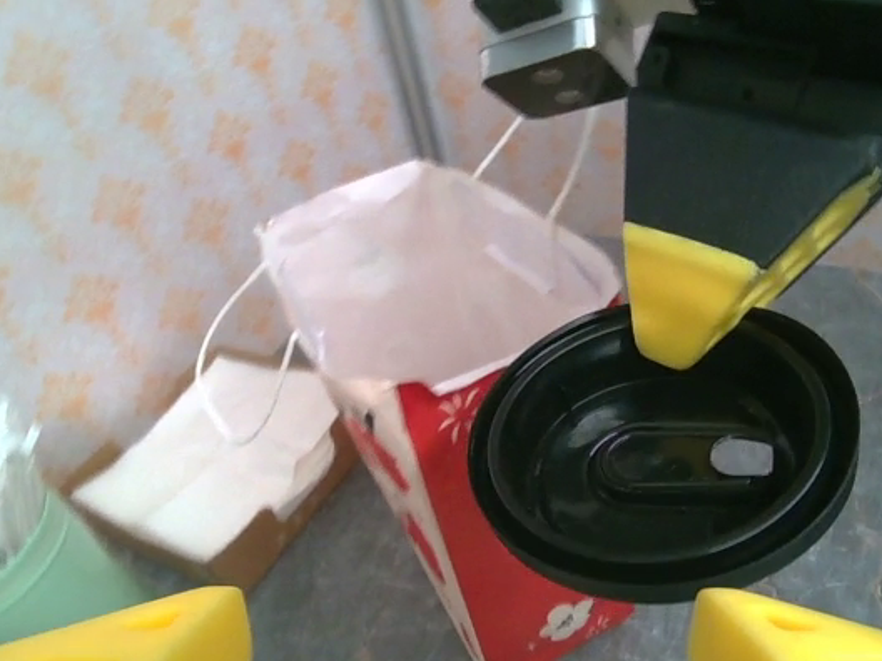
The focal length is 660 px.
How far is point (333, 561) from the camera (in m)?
0.53
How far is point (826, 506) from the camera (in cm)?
12.6
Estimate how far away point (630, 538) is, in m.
0.15
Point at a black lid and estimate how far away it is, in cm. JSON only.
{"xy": [598, 441], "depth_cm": 17.7}
